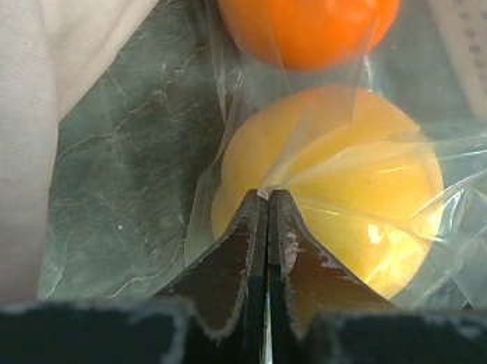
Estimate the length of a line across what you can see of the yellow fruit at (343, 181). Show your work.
Real span ≈ 7.1 cm
Edges: (232, 141), (439, 216)
Apparent span = √((439 − 232)² + (216 − 141)²) = 220 px
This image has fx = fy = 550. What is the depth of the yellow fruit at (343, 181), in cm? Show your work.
Distance = focal length × real span ÷ apparent span = 550 × 7.1 ÷ 220 = 17.8 cm
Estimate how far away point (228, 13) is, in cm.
18.4
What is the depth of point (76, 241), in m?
0.163
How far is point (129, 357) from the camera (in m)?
0.032
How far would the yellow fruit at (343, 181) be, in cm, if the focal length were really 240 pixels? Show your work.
Distance = focal length × real span ÷ apparent span = 240 × 7.1 ÷ 220 = 7.7 cm
